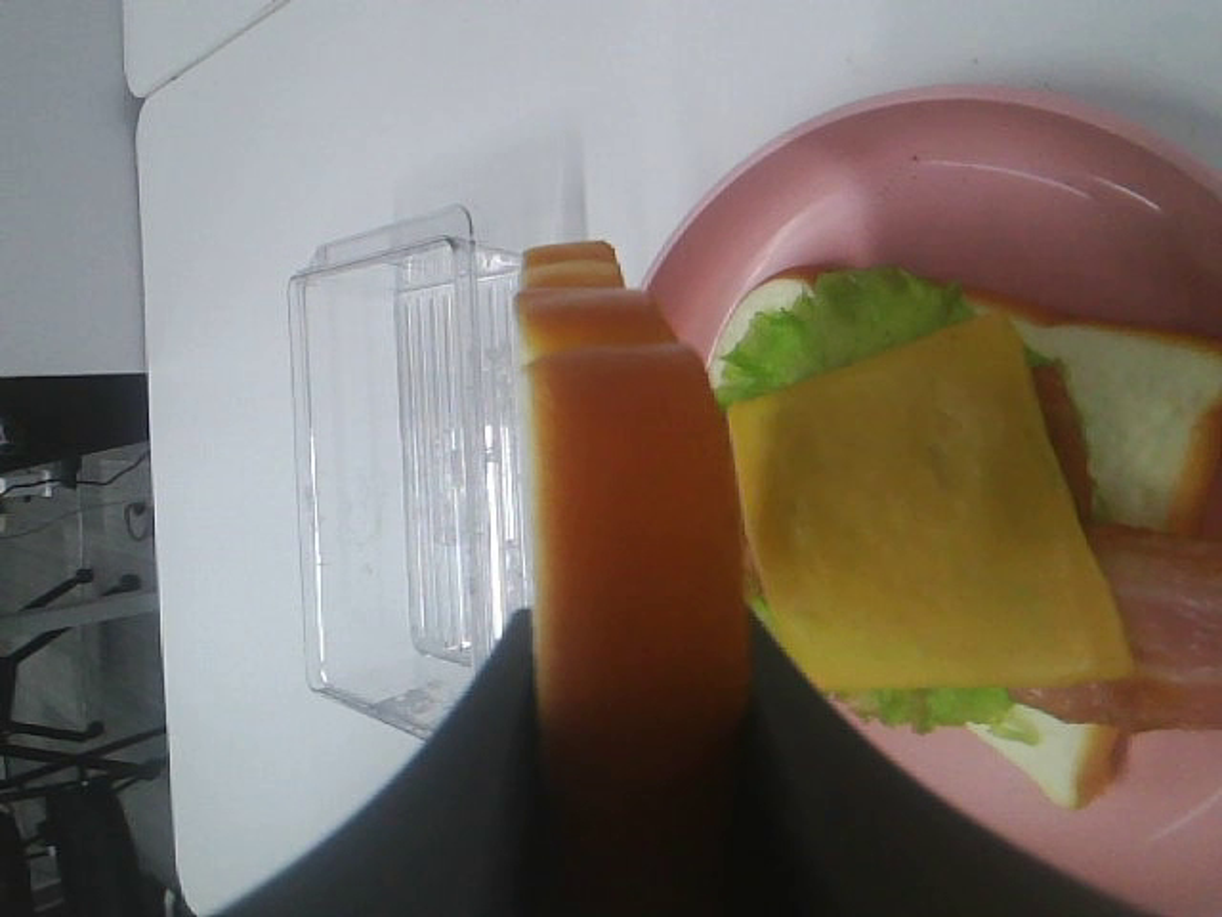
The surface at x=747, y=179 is 2.8 centimetres above the work surface.
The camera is 24.4 centimetres above the work surface.
